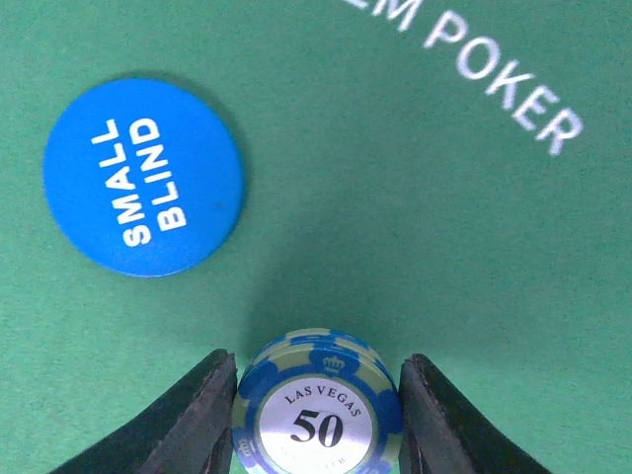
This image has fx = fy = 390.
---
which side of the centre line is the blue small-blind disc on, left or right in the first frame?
left

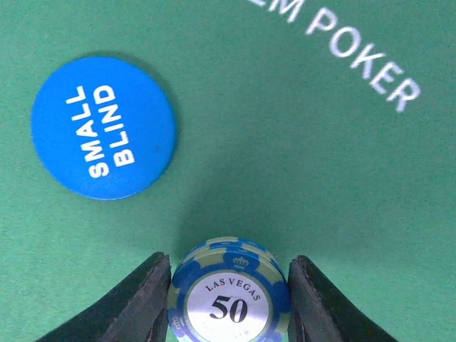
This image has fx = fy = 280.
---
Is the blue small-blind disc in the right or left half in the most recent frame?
left

